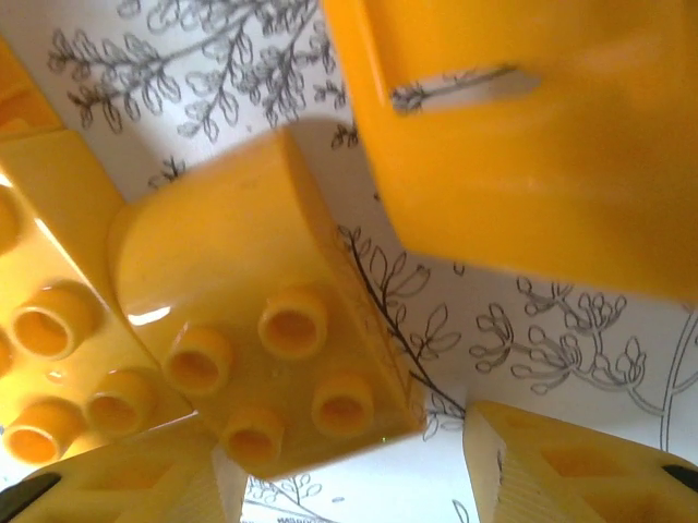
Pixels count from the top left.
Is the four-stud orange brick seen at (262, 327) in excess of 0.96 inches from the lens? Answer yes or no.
Yes.
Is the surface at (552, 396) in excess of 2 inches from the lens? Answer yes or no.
Yes.
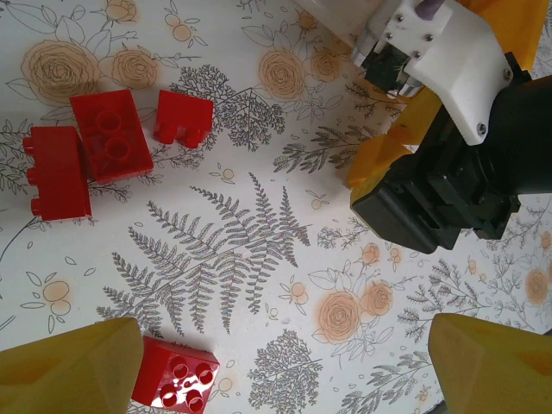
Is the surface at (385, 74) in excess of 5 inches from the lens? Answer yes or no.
Yes.
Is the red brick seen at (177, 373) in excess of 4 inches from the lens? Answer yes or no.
Yes.
